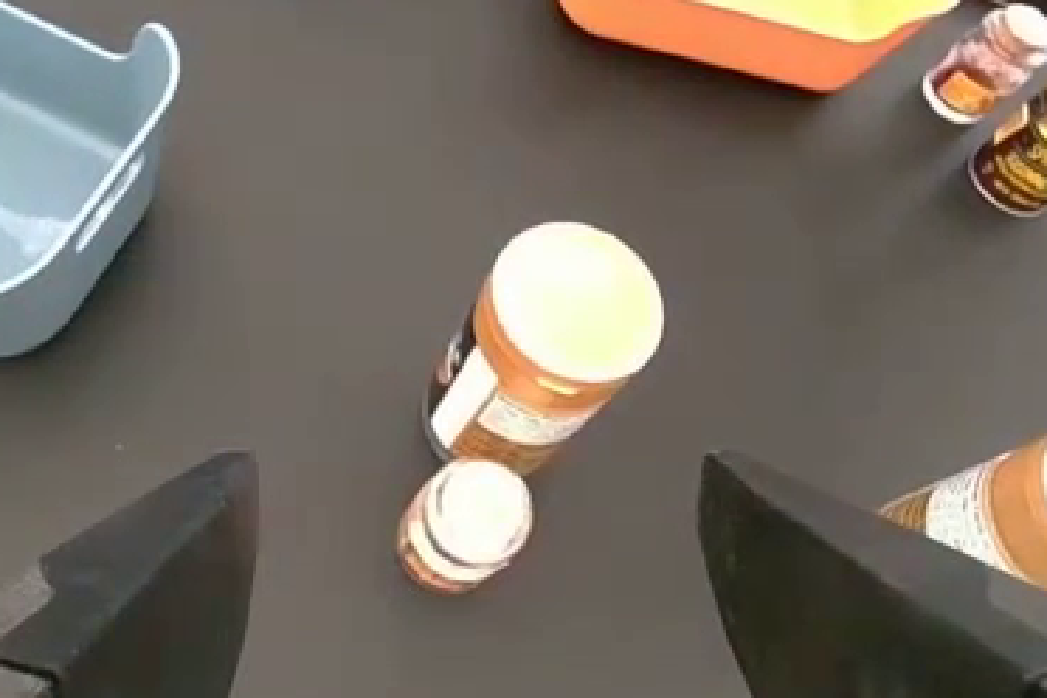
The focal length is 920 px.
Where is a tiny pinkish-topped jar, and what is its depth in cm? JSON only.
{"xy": [1006, 57], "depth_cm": 49.5}
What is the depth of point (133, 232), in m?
0.401
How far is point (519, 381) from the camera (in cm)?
29.4
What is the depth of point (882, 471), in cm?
41.7
